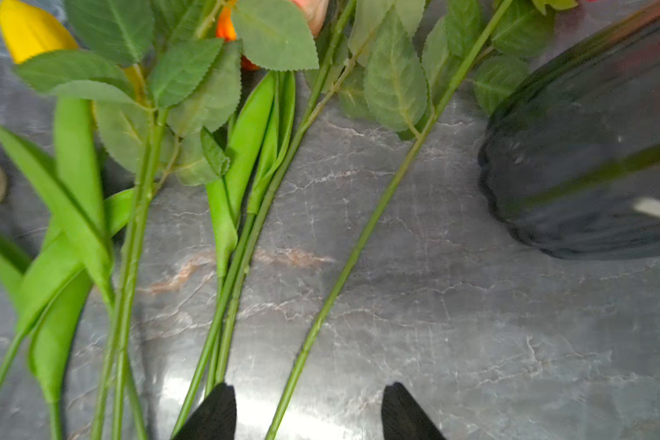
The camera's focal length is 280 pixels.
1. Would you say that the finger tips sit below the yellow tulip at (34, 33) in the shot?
yes
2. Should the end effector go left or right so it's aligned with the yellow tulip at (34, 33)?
left
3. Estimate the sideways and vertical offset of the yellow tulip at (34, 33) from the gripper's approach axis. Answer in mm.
150 mm to the left, 113 mm up
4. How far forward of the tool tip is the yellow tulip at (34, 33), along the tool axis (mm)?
about 120 mm
